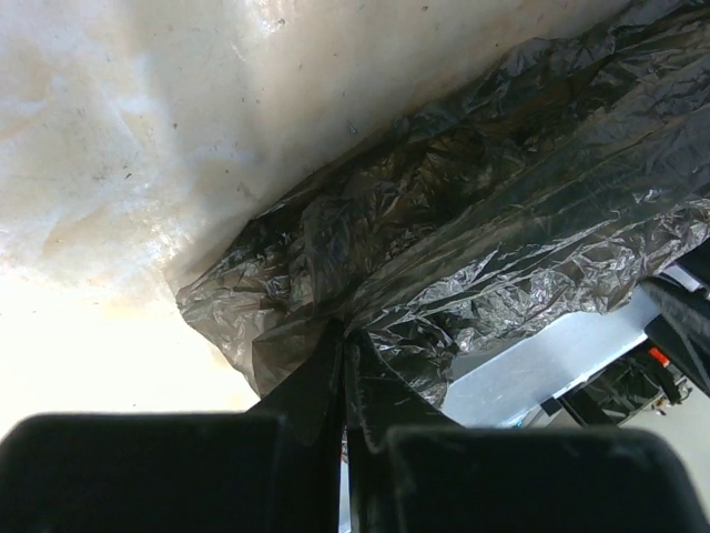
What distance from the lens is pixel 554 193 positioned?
5.23 inches

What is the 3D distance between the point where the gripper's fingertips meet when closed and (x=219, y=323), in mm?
43

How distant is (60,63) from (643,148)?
0.486 ft

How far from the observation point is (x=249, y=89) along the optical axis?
125 millimetres

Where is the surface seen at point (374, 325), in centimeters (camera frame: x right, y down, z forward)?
(0.5, 1.6, 13.1)

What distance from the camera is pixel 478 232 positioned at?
13.1 centimetres

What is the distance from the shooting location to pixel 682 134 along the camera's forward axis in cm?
13.7

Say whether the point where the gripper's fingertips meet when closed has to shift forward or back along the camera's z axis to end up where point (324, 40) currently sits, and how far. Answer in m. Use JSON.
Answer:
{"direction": "back", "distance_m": 0.023}

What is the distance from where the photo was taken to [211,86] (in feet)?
0.39

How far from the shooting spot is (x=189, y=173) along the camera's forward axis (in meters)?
0.13

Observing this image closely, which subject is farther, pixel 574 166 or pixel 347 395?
pixel 574 166

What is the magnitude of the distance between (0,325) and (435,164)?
0.14 metres

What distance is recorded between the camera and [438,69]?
6.13 inches

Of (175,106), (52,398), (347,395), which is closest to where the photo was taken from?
(347,395)

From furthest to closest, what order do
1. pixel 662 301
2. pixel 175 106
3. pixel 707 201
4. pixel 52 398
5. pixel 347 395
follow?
pixel 662 301 > pixel 52 398 > pixel 707 201 > pixel 175 106 > pixel 347 395

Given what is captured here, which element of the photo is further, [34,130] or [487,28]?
[487,28]

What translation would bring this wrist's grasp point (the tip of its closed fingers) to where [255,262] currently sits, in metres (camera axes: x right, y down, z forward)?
(-0.029, -0.021, 0.004)

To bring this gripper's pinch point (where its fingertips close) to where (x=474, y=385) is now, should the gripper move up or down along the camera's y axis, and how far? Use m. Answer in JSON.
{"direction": "down", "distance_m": 0.099}

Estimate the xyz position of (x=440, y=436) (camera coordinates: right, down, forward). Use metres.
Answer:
(0.006, 0.012, 0.033)

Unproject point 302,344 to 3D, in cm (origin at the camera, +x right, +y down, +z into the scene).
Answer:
(-1.5, 2.2, 13.2)

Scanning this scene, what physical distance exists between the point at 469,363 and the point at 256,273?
301 mm

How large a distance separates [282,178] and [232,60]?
44mm

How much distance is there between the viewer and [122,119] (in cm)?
11.3

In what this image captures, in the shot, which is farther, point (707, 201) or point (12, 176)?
point (707, 201)

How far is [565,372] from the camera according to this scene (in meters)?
0.72

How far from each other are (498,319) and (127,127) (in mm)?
118

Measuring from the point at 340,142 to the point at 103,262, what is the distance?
0.08 m
